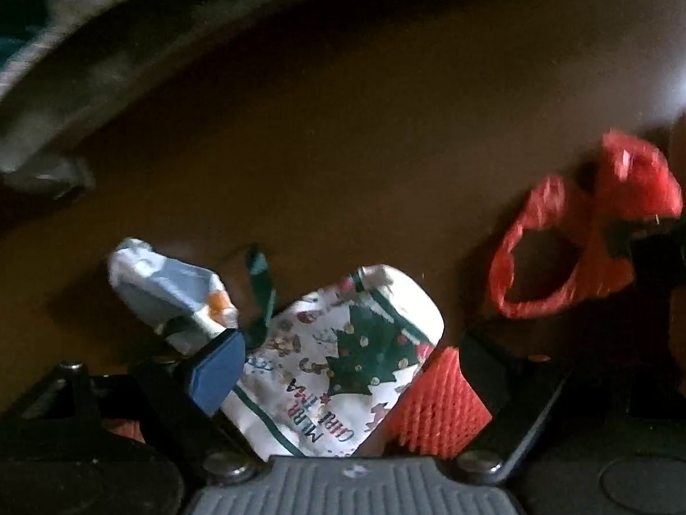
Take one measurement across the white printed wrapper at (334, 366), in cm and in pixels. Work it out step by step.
Actual span ≈ 10.1 cm
Endpoints: (276, 315), (386, 412)
Apparent span = √((386 − 276)² + (412 − 315)²) = 147 px
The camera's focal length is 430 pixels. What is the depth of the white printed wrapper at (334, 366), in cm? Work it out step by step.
Depth = focal length × actual span ÷ apparent span = 430 × 10.1 ÷ 147 = 29.5 cm
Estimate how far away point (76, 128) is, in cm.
27.4
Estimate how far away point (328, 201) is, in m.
0.338
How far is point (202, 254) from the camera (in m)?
0.337
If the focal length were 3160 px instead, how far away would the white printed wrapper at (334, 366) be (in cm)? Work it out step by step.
Depth = focal length × actual span ÷ apparent span = 3160 × 10.1 ÷ 147 = 217.1 cm
